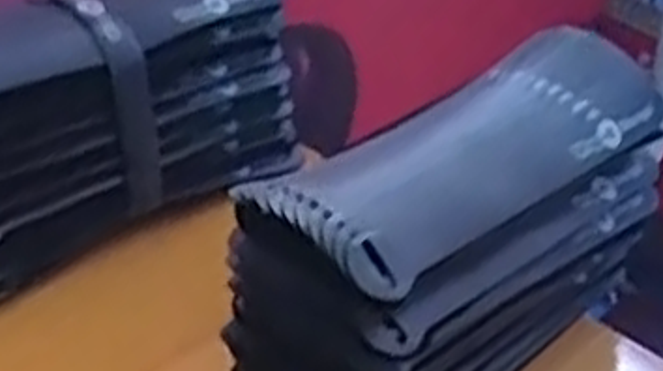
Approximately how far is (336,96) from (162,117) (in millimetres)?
407

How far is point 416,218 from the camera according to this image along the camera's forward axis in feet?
1.596

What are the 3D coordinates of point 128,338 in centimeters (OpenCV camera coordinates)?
(-11.0, 8.3, 67.9)

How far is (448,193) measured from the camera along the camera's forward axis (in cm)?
50.5

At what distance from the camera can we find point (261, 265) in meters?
0.508

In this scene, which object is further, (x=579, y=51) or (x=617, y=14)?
(x=617, y=14)

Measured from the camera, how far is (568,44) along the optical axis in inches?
25.01

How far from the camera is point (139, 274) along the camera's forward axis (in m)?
0.689

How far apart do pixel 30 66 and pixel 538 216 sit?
0.273 meters

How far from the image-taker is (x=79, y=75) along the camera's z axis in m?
0.661

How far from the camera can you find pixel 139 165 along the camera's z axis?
692mm

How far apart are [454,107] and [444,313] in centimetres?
13.0

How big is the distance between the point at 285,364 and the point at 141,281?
0.177 metres

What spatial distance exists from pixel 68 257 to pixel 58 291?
0.019 meters

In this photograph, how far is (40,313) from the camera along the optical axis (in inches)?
26.68

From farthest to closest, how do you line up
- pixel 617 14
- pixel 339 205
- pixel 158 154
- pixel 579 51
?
1. pixel 617 14
2. pixel 158 154
3. pixel 579 51
4. pixel 339 205

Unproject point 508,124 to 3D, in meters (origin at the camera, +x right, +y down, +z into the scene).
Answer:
(0.082, -0.028, 0.568)

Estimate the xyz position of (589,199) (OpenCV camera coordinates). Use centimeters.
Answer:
(12.3, 0.6, 58.2)

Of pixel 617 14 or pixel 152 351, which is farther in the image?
pixel 617 14

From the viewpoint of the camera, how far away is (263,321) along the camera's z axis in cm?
52.9

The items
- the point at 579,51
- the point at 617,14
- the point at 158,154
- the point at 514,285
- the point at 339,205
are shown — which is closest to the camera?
the point at 339,205

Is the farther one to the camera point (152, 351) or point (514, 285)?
point (152, 351)
